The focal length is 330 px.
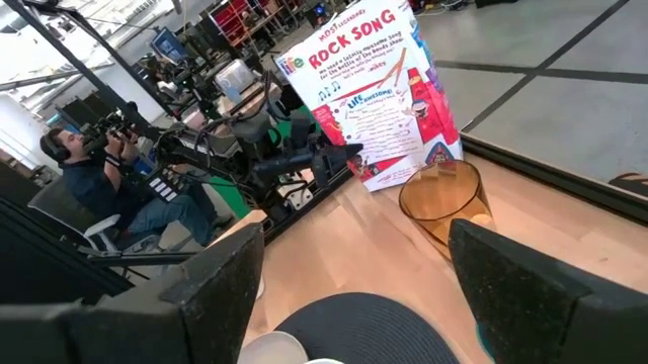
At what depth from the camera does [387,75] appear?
49.9 centimetres

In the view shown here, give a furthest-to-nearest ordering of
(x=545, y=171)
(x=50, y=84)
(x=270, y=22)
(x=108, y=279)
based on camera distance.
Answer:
(x=270, y=22) → (x=50, y=84) → (x=108, y=279) → (x=545, y=171)

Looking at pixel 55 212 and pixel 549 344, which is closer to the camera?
pixel 549 344

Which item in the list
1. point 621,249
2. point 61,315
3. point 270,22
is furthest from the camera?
point 270,22

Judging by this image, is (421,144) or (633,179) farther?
(633,179)

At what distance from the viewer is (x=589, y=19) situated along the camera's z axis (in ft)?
6.953

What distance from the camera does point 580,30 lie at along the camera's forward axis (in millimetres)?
2095

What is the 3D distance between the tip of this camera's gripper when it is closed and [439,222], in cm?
24.3

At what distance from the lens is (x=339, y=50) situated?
49.2cm

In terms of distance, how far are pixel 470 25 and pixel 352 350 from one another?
11.440 ft

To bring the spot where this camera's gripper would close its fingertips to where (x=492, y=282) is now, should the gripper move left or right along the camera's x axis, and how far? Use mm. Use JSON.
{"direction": "right", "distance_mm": 32}

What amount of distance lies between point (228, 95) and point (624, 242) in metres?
2.176

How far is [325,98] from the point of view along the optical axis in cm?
54.7

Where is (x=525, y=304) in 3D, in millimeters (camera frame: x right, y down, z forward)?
(44, 27, 71)

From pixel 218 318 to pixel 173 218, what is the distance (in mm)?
2479

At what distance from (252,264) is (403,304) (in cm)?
42.0

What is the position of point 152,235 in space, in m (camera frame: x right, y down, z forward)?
(-1.231, 0.405, 2.359)

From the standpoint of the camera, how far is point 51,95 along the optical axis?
13.300ft

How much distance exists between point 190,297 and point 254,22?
17.639 ft

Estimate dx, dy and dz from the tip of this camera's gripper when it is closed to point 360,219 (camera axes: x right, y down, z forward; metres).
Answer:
(0.063, 0.060, 0.537)

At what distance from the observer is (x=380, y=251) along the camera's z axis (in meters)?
0.556

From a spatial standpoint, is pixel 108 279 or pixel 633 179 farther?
pixel 633 179

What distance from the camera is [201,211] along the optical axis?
248.3cm

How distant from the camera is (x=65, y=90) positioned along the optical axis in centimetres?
412.8

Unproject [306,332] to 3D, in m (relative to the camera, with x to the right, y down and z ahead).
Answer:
(-0.026, 0.241, 0.514)

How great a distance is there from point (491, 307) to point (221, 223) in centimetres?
283.7

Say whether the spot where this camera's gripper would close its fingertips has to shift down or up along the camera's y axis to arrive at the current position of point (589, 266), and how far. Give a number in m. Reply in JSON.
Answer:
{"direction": "down", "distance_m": 0.078}
